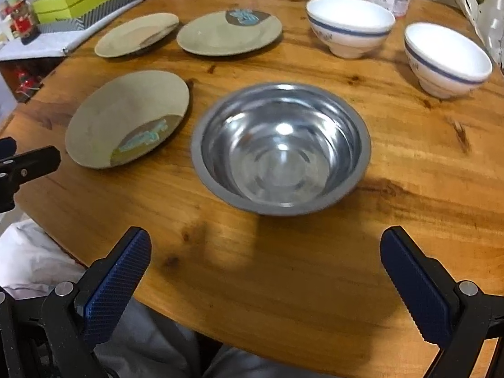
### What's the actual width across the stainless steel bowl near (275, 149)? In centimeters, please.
about 12.6 centimeters

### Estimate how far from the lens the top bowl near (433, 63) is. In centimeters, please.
about 22.9 centimeters

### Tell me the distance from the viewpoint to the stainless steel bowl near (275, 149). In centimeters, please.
about 23.5 centimeters

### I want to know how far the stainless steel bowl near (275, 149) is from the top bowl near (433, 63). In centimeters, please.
about 18.0 centimeters

